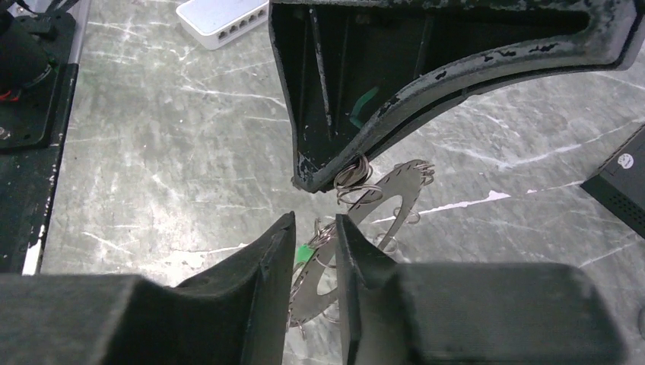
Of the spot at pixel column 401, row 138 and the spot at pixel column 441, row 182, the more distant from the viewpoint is the spot at pixel column 441, row 182.
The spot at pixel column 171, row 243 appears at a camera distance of 29.3 centimetres.
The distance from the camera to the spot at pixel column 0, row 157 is 32.5 centimetres.
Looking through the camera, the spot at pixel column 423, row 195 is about 32.2 centimetres away.
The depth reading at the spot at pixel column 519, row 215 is 31.5 centimetres.
